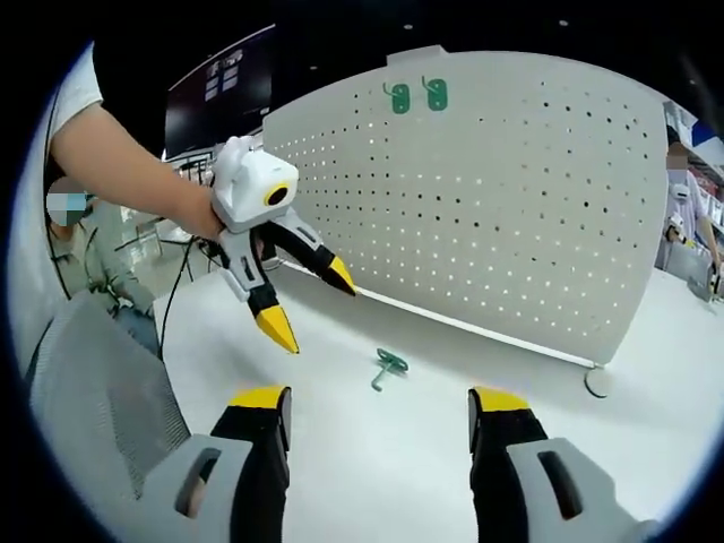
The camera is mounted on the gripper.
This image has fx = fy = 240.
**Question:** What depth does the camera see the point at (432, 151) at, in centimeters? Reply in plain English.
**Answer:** 25.9 centimetres from the camera.

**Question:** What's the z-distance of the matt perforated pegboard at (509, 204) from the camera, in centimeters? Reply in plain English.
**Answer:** Looks like 23.1 centimetres.

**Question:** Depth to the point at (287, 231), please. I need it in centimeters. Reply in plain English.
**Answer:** Somewhere near 24.8 centimetres.

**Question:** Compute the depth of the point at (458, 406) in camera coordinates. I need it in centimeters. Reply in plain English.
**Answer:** Approximately 21.4 centimetres.

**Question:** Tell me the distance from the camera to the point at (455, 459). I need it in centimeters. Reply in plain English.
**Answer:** I'd say 15.9 centimetres.

